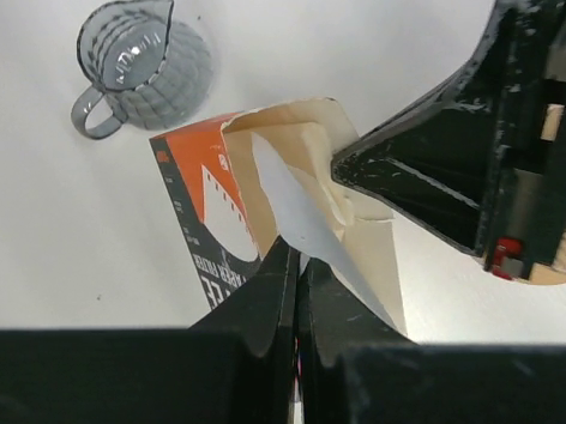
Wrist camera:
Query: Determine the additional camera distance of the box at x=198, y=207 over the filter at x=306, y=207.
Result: about 0.087 m
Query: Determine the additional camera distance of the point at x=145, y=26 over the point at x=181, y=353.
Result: about 0.411 m
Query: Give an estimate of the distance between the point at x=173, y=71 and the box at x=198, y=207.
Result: about 0.197 m
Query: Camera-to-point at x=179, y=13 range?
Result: about 0.465 m
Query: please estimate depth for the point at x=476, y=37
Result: about 0.436 m
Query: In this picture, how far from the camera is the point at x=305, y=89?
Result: about 0.452 m
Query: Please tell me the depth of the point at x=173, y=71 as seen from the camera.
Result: about 0.395 m
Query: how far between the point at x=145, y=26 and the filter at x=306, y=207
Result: about 0.364 m
